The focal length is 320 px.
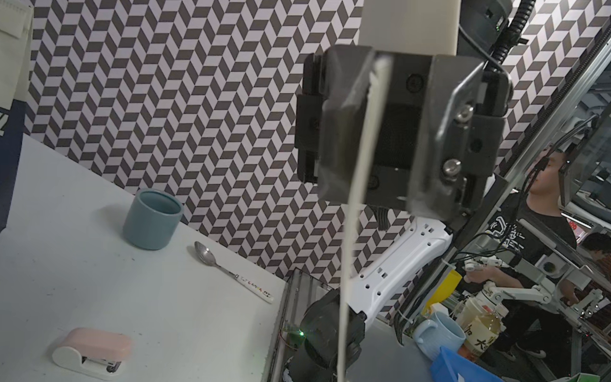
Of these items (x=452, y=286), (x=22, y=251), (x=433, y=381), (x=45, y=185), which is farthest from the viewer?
(x=452, y=286)

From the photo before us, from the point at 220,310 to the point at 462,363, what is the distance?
1.759 ft

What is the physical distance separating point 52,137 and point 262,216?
0.461 m

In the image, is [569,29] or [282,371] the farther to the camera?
[569,29]

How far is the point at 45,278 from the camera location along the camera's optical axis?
16.28 inches

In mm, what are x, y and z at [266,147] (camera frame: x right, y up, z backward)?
(-77, 83, -702)

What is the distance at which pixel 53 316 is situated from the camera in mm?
380

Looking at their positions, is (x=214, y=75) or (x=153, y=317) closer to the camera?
(x=153, y=317)

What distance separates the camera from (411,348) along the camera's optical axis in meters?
0.734

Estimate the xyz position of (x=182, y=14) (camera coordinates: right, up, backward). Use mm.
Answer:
(-227, 309, -642)

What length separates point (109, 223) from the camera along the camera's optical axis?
55.9cm

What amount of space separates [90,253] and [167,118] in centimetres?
31.1

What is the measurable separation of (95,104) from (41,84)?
10.5 cm

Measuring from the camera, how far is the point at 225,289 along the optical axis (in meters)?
0.570

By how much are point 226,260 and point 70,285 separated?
262mm

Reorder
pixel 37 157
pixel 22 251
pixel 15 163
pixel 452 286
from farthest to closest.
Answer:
pixel 452 286 → pixel 37 157 → pixel 22 251 → pixel 15 163

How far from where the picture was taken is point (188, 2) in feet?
2.087

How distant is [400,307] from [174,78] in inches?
27.84

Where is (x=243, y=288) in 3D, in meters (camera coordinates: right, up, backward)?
(-0.112, -0.175, -0.599)

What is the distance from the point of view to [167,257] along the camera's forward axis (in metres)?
0.561

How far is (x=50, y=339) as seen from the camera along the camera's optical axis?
356mm

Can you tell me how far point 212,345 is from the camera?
0.456 meters

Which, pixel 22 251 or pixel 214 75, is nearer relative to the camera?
pixel 22 251
